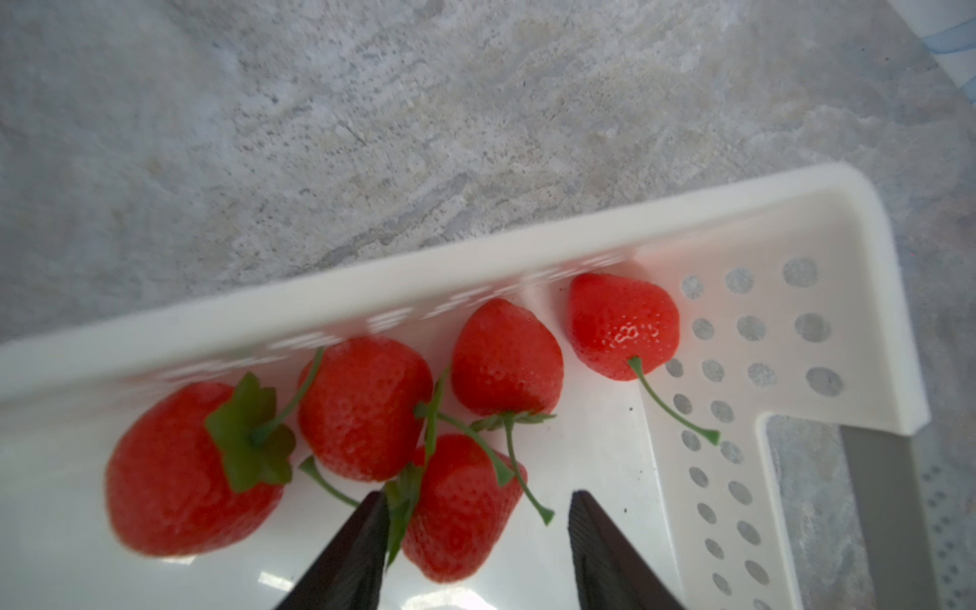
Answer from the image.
Query: would the red strawberry near (361, 426) be more than 20 millimeters across
Result: Yes
Query: What depth would a depth sensor at the camera report for the white perforated plastic basket near (770, 255)?
Result: ~96 millimeters
